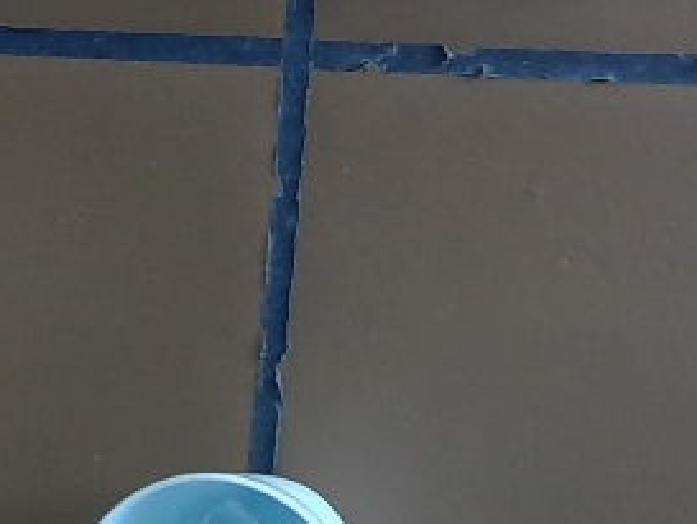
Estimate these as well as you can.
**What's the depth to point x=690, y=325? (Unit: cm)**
Approximately 36.6 centimeters

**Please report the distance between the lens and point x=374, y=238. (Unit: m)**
Approximately 0.379 meters

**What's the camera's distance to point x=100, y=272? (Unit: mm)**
Approximately 390 millimeters

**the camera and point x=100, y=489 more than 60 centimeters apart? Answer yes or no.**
No

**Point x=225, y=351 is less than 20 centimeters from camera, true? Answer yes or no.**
No

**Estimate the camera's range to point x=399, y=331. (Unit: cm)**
Approximately 37.7 centimeters

